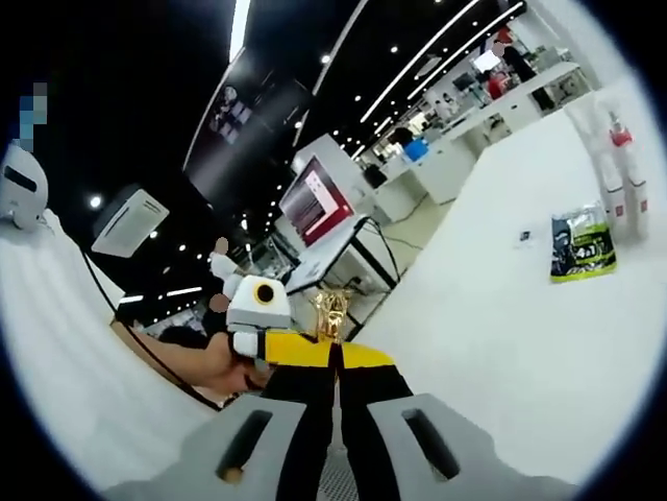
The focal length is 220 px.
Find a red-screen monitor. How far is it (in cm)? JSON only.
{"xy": [314, 204], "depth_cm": 73.9}
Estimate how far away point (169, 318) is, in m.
4.16
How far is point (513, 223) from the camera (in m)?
0.35
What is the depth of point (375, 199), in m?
3.93
